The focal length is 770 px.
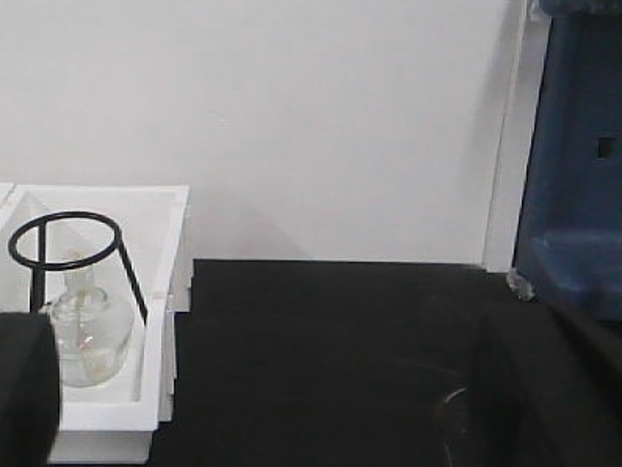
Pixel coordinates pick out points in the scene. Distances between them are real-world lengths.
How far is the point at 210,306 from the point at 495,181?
293mm

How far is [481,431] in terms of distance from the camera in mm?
112

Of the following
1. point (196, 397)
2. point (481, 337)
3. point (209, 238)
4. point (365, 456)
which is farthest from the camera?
point (209, 238)

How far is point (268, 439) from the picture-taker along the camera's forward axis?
1.912ft

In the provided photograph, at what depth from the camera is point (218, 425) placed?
593 mm

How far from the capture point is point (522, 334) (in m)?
0.106

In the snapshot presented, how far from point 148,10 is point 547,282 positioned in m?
0.424

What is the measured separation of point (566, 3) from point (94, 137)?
1.397 ft

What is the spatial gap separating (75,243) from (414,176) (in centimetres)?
32.5

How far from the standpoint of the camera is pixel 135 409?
51.3 centimetres

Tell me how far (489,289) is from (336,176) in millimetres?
179

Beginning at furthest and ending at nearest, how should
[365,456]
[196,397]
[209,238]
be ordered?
[209,238] > [196,397] > [365,456]

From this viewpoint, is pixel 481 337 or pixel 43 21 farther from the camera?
pixel 43 21

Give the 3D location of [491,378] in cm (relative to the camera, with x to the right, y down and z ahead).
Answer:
(2.4, 1.9, 10.7)

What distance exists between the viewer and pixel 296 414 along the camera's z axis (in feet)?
1.988

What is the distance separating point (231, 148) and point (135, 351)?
0.693 feet

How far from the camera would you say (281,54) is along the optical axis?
687 millimetres

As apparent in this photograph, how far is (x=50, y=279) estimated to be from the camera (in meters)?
0.576

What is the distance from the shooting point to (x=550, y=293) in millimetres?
702

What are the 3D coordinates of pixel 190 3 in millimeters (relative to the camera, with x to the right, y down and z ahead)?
(-105, -200, 662)

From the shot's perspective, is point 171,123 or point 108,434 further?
point 171,123

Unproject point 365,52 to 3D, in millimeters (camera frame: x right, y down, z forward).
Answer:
(50, -162, 689)

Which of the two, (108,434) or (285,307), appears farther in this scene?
(285,307)
